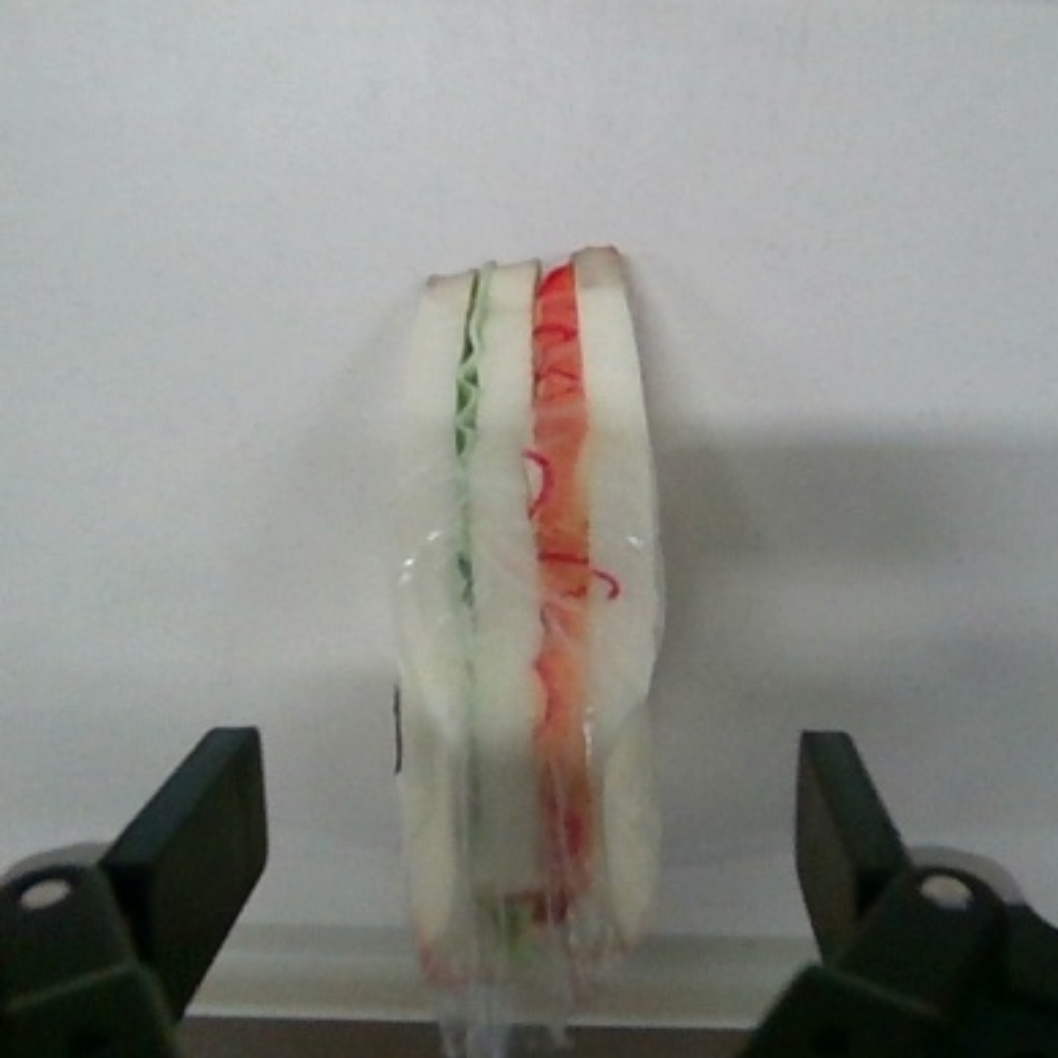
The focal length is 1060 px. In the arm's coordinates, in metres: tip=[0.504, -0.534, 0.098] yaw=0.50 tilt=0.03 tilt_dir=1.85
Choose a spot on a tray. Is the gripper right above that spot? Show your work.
Tray: at (1026, 245)
Spot straight below the gripper: (544, 702)
Gap right in the image ≈ 0.110 m
Gap up in the image ≈ 0.081 m
Image right, in the arm's axes = (cos(yaw), sin(yaw)) = (cos(0.50), sin(0.50)) = (0.878, 0.479)
Image up, in the arm's axes = (-sin(yaw), cos(yaw)) = (-0.479, 0.878)
Move = gap right · image right + gap up · image up = 0.110 · (0.878, 0.479) + 0.081 · (-0.479, 0.878) = (0.058, 0.124) m
Target = tip + move = (0.504, -0.534) + (0.058, 0.124) = (0.562, -0.410) m
Length of the move = √(0.058² + 0.124²) = 0.137 m
Lined up (within 0.02 m)? 0.137 ≥ 0.02, so no
